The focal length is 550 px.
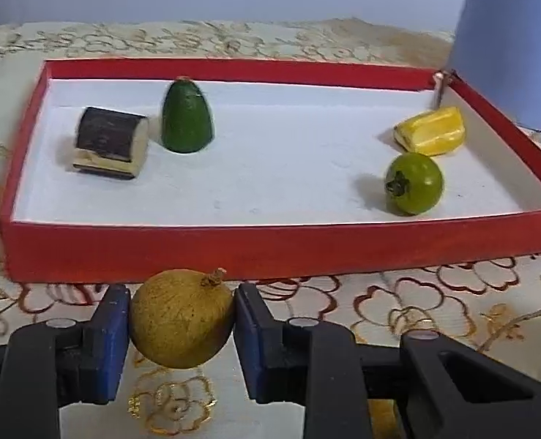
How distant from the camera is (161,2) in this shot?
3.536ft

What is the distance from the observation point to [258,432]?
188 mm

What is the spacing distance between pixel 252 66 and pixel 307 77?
0.140 feet

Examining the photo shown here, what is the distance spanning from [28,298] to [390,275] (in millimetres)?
169

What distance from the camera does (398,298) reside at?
0.255m

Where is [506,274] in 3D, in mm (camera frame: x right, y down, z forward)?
(131, 32, 282)

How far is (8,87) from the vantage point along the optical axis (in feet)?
1.194

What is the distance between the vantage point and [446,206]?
32.3cm

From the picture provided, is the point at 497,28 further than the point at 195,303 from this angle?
Yes

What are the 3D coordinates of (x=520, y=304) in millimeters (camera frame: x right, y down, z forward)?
(132, 46, 264)

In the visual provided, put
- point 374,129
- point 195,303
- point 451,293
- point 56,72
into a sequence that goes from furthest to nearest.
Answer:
1. point 374,129
2. point 56,72
3. point 451,293
4. point 195,303

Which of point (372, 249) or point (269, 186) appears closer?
point (372, 249)

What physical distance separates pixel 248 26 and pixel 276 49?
0.083 metres

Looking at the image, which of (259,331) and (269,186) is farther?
(269,186)

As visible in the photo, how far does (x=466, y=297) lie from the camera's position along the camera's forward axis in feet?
0.862

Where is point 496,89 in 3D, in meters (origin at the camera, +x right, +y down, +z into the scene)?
(0.210, -0.112, 0.462)

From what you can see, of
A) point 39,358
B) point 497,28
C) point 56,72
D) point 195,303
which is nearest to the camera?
point 39,358

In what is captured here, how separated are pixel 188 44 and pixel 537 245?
0.354 metres

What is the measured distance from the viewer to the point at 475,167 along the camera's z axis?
14.57 inches

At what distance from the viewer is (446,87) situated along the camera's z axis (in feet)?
1.399

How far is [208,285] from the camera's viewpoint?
140 mm

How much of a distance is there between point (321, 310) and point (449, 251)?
0.077 m

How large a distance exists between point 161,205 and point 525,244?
0.202 m
